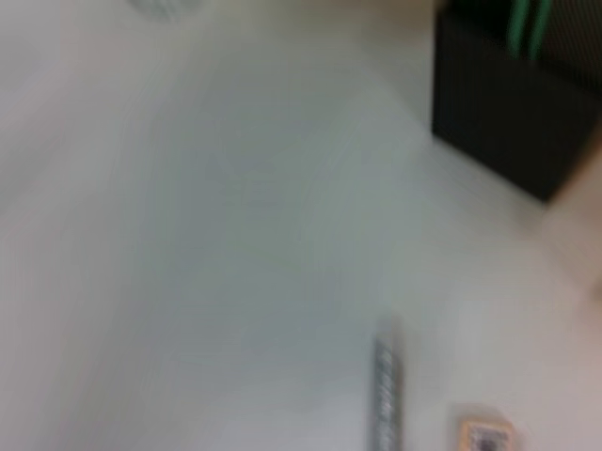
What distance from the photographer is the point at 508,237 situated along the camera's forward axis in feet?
0.93

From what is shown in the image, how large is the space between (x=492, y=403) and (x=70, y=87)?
0.32 metres

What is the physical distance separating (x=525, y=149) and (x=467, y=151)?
0.04 meters

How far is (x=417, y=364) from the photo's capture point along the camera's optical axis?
270 mm

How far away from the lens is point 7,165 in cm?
36.2

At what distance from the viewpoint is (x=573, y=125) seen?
0.702 feet

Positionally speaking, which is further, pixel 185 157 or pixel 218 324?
pixel 185 157

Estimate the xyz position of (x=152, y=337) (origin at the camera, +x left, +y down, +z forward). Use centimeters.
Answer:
(8.1, 5.9, 30.1)

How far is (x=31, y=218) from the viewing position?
34.4cm

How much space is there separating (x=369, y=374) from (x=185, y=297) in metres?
0.10

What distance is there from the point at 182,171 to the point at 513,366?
206mm

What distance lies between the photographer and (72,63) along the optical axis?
0.38 m

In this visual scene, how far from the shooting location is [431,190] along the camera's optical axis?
0.30 metres

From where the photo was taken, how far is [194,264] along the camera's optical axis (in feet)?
1.02

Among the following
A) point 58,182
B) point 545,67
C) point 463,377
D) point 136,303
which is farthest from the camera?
point 58,182

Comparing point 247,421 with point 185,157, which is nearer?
point 247,421

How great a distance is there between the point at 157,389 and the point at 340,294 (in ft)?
0.34

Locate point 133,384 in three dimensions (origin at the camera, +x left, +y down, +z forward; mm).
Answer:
(90, 81, 295)

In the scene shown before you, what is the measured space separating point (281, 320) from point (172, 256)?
0.07 meters

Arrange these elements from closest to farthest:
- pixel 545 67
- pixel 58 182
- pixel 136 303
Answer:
pixel 545 67 < pixel 136 303 < pixel 58 182

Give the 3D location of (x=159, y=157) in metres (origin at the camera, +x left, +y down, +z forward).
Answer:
(0.089, -0.041, 0.341)

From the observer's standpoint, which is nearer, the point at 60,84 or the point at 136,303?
the point at 136,303

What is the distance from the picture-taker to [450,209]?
11.59 inches
